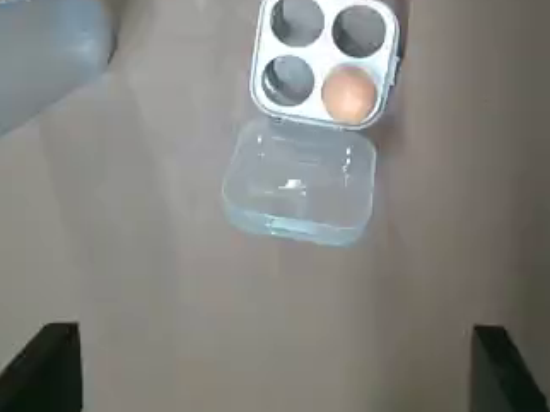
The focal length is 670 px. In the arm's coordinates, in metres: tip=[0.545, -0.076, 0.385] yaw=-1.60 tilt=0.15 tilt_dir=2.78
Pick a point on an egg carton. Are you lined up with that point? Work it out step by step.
Egg carton: pixel (327, 52)
Where the gripper would land: (335, 61)
Gap right in the picture ≈ -0.006 m
Gap up in the picture ≈ 0.007 m
Picture right, in the arm's axes = (cos(yaw), sin(yaw)) = (cos(-1.60), sin(-1.60)) = (-0.029, -1.000)
Picture up, in the arm's axes = (-sin(yaw), cos(yaw)) = (1.000, -0.029)
Move = gap right × picture right + gap up × picture up = -0.006 × (-0.029, -1.000) + 0.007 × (1.000, -0.029) = (0.007, 0.006) m
Target = tip + move = (0.545, -0.076) + (0.007, 0.006) = (0.552, -0.070) m
Length of the move = √(0.007² + 0.006²) = 0.009 m
Lined up (within 0.02 m)? 0.009 < 0.02, so yes
